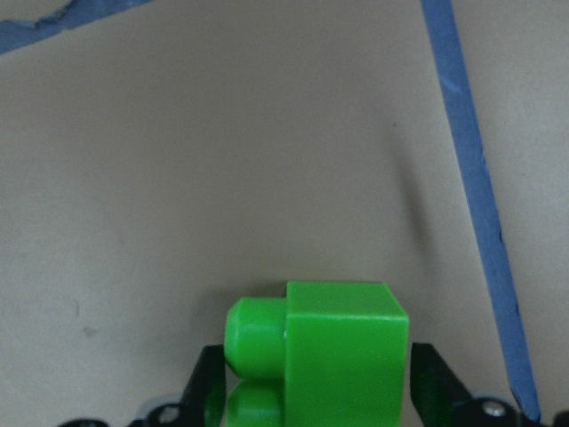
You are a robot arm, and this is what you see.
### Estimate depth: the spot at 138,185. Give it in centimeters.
15.1

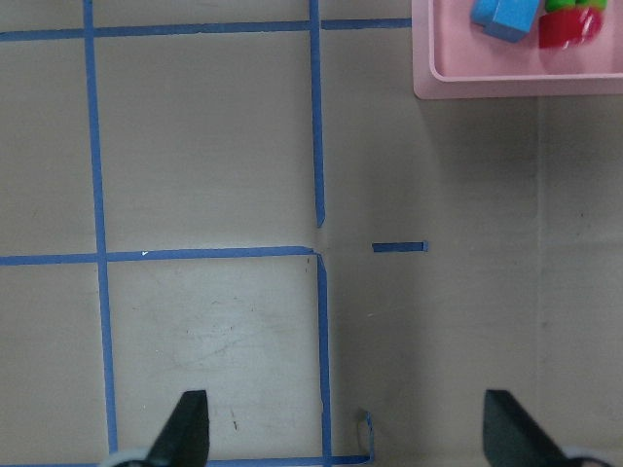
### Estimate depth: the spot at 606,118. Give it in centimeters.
48.7

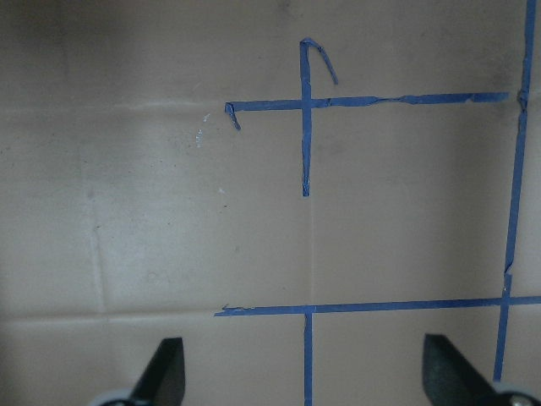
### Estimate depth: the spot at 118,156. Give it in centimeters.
43.7

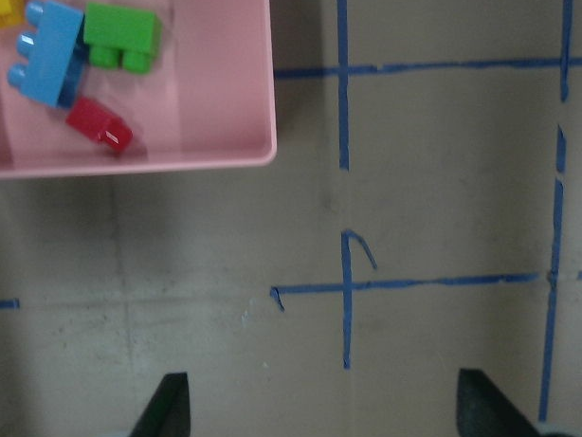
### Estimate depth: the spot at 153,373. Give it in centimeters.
51.6

